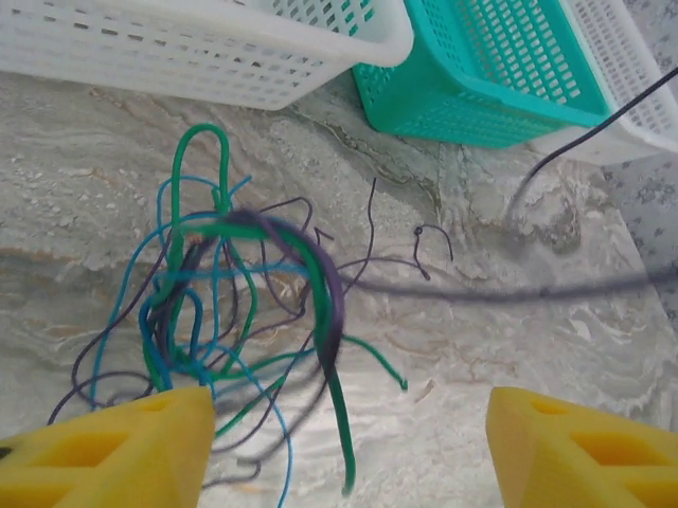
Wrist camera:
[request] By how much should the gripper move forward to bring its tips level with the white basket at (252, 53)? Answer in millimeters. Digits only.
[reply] 170
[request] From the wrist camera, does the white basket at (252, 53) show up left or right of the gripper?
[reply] left
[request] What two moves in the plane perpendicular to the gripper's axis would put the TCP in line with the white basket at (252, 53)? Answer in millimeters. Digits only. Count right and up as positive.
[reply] -51, 74
